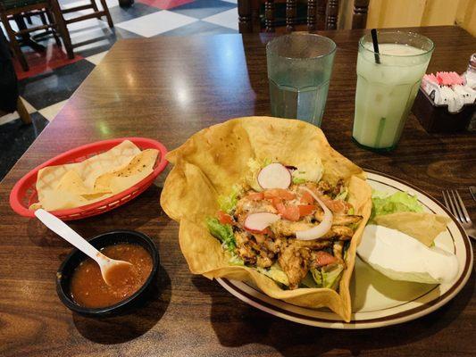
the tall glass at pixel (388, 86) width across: 75 mm.
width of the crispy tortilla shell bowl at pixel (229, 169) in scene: 200 mm.
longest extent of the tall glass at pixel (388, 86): 150 mm.
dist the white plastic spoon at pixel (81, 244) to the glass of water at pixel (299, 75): 349 mm.
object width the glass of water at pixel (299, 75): 83 mm.
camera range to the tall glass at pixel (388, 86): 605 mm.
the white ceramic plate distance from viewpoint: 472 mm.
